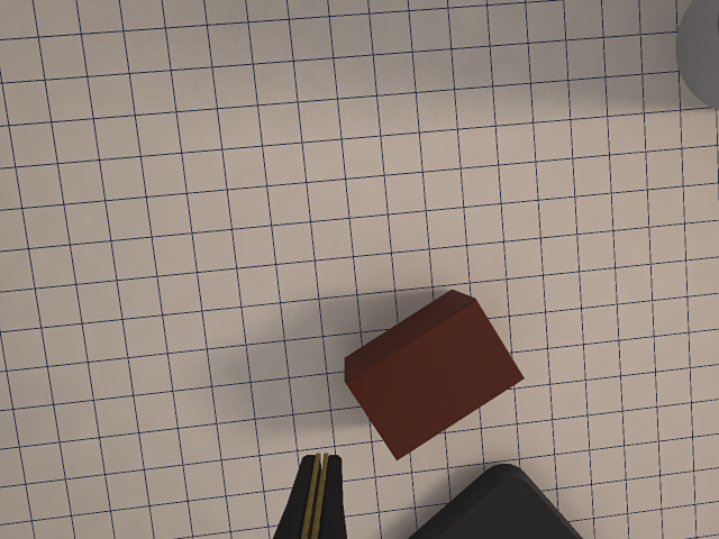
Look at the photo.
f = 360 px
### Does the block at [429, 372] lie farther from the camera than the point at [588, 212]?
no

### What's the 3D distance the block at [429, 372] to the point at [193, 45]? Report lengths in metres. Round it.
0.13 m

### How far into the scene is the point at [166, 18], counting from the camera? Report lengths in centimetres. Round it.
12 cm

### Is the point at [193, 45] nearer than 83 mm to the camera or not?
no

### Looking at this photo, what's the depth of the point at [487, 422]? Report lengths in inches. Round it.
5 in

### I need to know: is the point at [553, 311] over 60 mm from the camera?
yes

